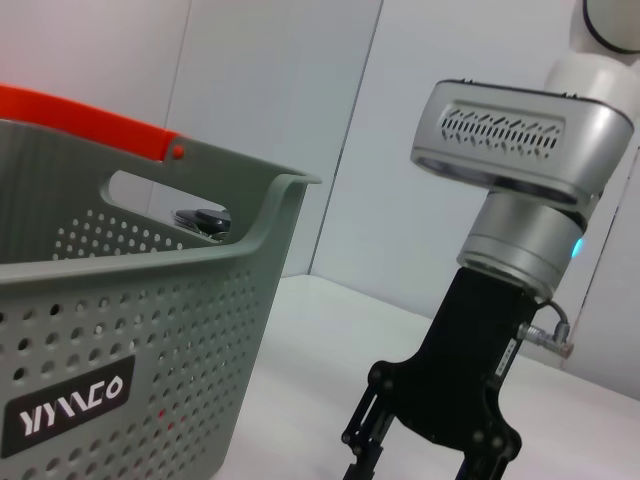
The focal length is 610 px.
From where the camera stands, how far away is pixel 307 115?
0.812m

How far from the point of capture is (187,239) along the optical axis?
418mm

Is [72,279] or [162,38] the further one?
[162,38]

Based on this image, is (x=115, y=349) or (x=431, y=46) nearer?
(x=115, y=349)

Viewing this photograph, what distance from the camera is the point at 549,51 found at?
809 millimetres

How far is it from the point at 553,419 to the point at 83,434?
0.530 meters

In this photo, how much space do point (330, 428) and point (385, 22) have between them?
629mm

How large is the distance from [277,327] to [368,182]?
325mm

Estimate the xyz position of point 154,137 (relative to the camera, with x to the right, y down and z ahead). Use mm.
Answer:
(-111, -74, 427)

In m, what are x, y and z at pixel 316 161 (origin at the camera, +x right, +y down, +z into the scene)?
(0.004, -0.118, 0.872)

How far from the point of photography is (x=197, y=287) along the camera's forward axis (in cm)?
27.0

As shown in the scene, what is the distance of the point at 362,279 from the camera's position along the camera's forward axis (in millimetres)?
928

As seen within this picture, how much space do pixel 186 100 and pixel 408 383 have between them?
1.264 feet

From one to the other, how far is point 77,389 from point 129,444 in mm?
52

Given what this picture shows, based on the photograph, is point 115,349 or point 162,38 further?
point 162,38

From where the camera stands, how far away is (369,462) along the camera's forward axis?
0.362m

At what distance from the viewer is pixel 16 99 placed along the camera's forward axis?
1.423ft

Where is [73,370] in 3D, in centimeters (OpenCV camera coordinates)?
(-8.4, 4.4, 21.5)

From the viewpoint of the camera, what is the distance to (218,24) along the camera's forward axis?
0.613m

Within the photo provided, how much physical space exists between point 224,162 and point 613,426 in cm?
52.1

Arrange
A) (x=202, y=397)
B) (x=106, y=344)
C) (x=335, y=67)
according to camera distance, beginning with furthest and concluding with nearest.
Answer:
(x=335, y=67)
(x=202, y=397)
(x=106, y=344)

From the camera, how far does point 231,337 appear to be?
0.317 metres

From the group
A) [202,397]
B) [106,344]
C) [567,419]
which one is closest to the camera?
[106,344]
